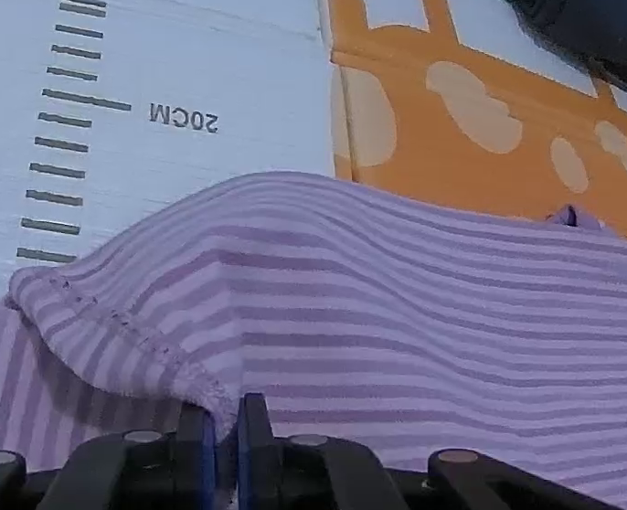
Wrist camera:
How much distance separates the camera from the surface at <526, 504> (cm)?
8.5 cm
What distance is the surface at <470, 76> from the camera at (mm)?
377 mm
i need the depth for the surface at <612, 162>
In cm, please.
39.9 cm
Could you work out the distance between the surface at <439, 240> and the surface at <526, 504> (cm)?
19.1 cm
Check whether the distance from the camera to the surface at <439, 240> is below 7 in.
Nope
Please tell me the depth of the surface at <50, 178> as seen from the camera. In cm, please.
22.2 cm
